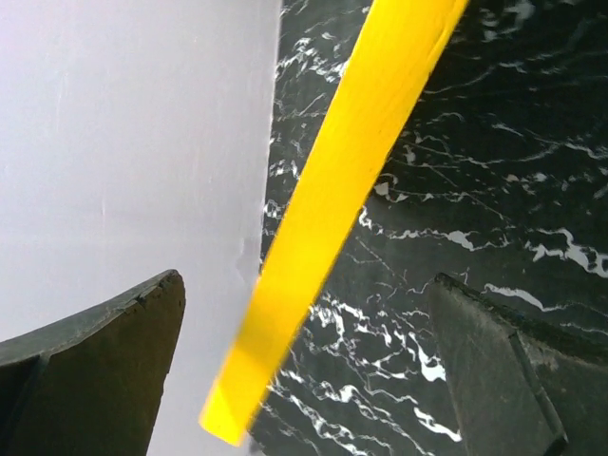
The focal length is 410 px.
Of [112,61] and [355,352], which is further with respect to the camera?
[112,61]

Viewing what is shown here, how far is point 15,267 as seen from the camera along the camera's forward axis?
490 millimetres

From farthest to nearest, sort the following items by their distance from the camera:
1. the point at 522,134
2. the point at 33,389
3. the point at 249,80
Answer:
the point at 249,80 > the point at 522,134 > the point at 33,389

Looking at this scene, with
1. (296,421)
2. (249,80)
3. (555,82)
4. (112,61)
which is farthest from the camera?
(249,80)

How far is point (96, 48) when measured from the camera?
1.673 ft

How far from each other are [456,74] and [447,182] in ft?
0.321

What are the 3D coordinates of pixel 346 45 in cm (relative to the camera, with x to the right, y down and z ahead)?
(5.2, -22.2, 49.9)

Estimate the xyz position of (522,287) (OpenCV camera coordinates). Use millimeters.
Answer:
(172, 47, 316)

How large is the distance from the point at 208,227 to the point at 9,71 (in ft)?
0.983

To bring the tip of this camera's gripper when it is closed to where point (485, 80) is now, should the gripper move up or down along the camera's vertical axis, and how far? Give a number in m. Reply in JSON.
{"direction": "up", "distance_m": 0.145}

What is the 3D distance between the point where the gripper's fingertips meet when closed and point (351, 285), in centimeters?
34.0

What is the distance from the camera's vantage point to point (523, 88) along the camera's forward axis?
31.9 centimetres

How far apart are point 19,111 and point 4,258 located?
17.2 cm

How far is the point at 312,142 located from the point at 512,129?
0.906 ft

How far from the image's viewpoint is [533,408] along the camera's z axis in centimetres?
7.8

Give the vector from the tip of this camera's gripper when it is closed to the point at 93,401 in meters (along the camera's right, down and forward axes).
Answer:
(-0.046, 0.018, -0.061)

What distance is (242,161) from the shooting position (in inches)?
24.91

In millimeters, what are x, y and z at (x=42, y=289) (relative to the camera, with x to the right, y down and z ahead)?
(-323, 76, 508)

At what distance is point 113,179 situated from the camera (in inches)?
21.22

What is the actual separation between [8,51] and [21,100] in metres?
0.052

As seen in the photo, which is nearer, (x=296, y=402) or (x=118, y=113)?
(x=118, y=113)

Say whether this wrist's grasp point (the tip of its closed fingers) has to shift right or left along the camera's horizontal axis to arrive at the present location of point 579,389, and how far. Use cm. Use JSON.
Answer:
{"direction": "right", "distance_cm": 4.4}

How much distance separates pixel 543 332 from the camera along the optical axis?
0.293ft

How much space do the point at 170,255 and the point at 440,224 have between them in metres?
0.384

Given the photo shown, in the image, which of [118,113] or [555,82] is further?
[118,113]

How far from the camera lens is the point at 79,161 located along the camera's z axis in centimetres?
51.5

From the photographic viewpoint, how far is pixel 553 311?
297 millimetres
